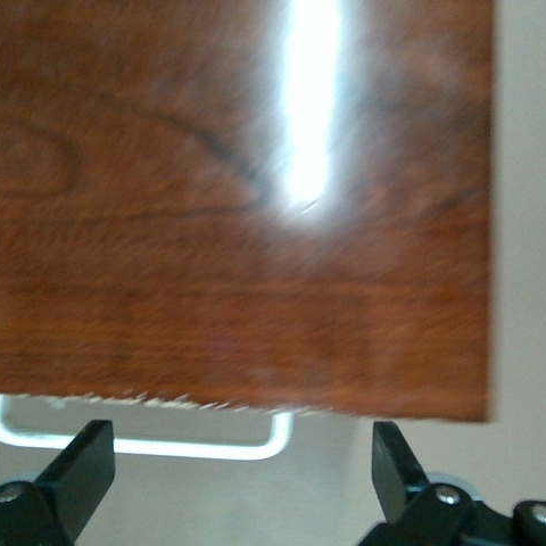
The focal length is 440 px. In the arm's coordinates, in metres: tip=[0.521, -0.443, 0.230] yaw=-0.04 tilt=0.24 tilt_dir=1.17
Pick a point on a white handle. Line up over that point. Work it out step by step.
White handle: pixel (0, 429)
Spot straight below the gripper: (242, 427)
Offset right in the picture ~ -0.206 m
Offset up in the picture ~ -0.035 m
Picture right, in the arm's axes = (cos(yaw), sin(yaw)) = (cos(-0.04), sin(-0.04)) = (0.999, -0.040)
Picture up, in the arm's axes = (-sin(yaw), cos(yaw)) = (0.040, 0.999)
Move = offset right * picture right + offset up * picture up = -0.206 * (0.999, -0.040) + (-0.035) * (0.040, 0.999) = (-0.207, -0.027) m
New position = tip + move = (0.521, -0.443) + (-0.207, -0.027) = (0.314, -0.470) m
Distance to move = sqrt((-0.207)**2 + (-0.027)**2) = 0.209 m
Lined up to begin with (within 0.02 m)? 0.209 >= 0.02, so no
